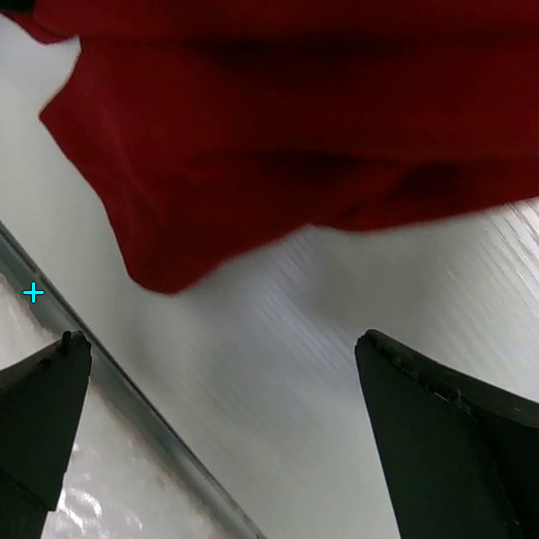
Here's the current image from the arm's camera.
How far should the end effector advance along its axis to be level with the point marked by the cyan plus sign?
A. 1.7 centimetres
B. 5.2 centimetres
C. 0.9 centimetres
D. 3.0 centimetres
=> B.
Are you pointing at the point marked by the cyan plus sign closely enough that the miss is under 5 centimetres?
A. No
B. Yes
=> A.
